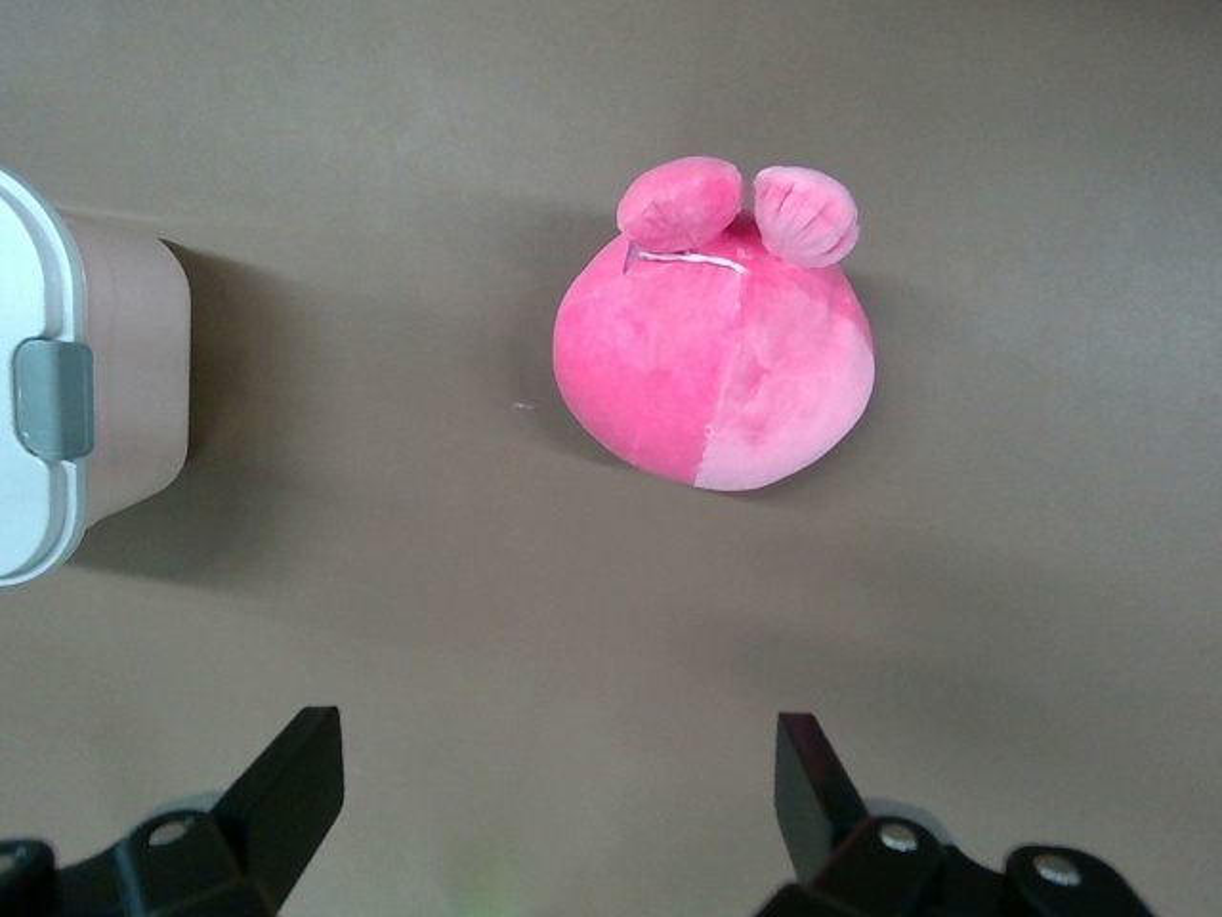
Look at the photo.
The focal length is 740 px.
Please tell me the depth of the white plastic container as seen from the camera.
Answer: 0.409m.
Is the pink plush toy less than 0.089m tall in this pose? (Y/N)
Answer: N.
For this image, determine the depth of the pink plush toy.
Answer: 0.374m.
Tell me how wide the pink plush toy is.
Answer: 0.175m.
